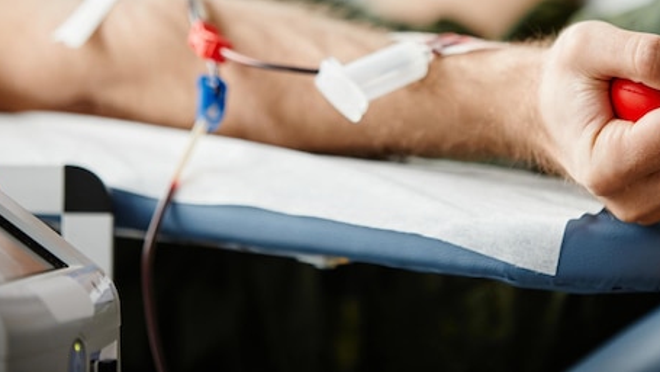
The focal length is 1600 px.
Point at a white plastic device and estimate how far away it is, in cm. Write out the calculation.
Position in the image: (372, 76)
Edge pixels: (322, 95), (431, 53)
Span in the image = √((431 - 322)² + (95 - 53)²) = 117 px
True span ≈ 6.2 cm
Depth = focal length × true span / span in the image = 1600 × 6.2 / 117 = 84.8 cm
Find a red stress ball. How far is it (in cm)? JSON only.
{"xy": [634, 99], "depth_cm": 75.0}
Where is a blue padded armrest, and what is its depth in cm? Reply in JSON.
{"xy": [578, 260], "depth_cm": 75.0}
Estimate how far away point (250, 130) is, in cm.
89.8
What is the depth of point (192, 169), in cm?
84.4
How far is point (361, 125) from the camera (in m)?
0.88
